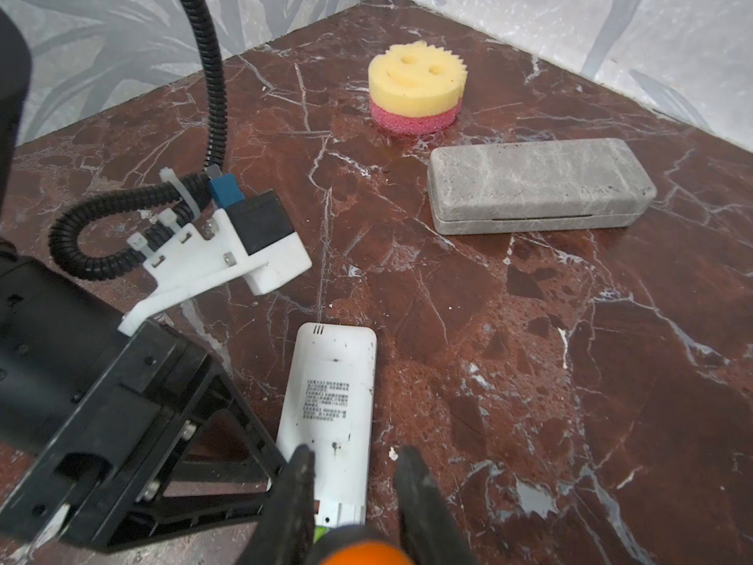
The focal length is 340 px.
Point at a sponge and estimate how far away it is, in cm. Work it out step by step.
Position in the image: (415, 75)
Edges: (369, 87), (464, 87)
Size in the image = 464 - 369 = 95 px
Real size ≈ 9.3 cm
Distance = focal length · real size / size in the image = 340 · 9.3 / 95 = 33.3 cm
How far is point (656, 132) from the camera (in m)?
0.332
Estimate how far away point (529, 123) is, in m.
0.352
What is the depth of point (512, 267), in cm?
26.1
